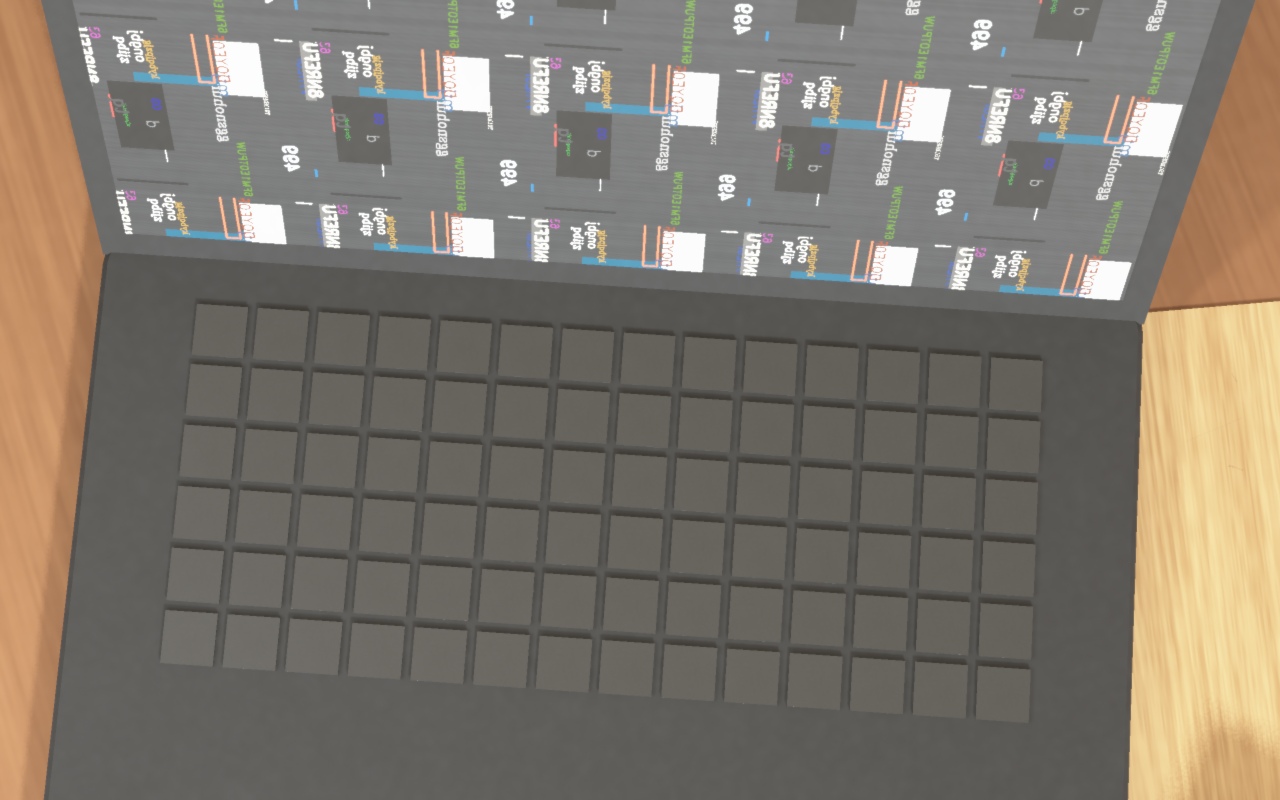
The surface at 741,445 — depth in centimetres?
63.6
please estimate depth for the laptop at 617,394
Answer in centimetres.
63.9
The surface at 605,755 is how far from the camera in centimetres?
62.2
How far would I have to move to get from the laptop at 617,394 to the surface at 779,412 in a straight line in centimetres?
5.0
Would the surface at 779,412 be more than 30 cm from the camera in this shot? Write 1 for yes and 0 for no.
1
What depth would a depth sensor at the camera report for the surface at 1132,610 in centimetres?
63.0
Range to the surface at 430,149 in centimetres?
60.2
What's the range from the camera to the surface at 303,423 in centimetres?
63.7
